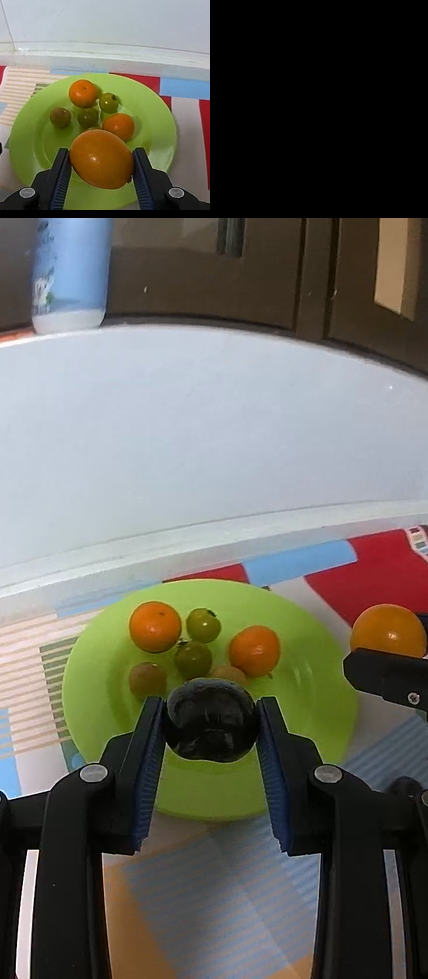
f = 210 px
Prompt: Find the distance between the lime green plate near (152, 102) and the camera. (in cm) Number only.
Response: 28.9

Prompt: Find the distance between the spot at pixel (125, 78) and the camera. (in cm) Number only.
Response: 32.2

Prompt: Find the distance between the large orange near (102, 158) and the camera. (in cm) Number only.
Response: 10.0

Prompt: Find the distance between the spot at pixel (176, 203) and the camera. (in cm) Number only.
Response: 6.9

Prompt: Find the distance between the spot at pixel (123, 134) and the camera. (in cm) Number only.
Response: 24.0

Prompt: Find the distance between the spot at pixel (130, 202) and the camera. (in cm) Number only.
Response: 19.5

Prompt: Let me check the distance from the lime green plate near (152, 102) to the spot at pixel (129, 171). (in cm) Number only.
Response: 19.9

